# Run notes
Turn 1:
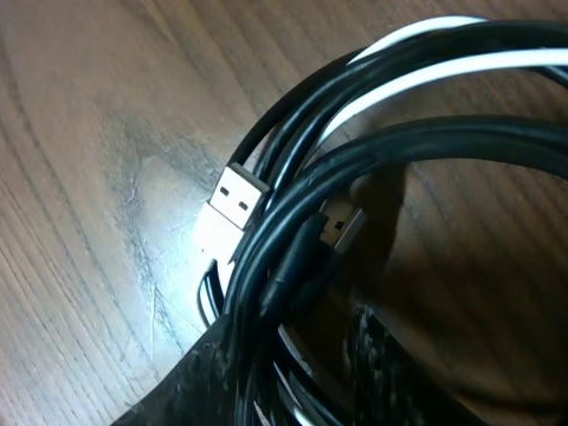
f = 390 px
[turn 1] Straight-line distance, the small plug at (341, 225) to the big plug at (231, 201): 1.1 in.
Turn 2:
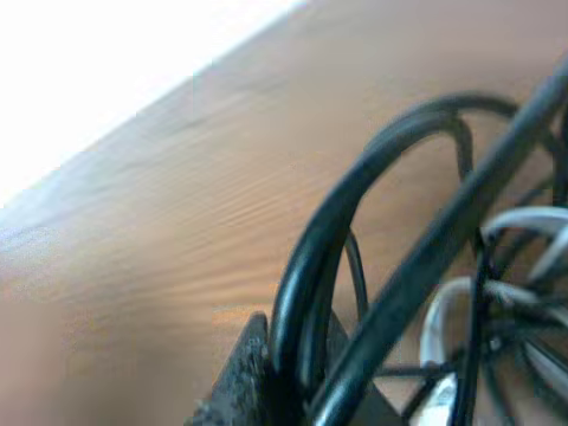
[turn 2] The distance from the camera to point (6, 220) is 26.2 in.
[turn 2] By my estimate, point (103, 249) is 17.2 in from the camera.
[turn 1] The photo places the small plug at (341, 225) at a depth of 3.9 in.
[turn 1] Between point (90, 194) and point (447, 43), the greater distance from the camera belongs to point (90, 194).
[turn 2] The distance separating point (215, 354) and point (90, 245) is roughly 10.2 in.
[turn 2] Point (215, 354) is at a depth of 11.1 in.
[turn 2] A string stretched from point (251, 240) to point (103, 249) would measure 8.6 in.
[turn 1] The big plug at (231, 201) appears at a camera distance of 3.6 in.
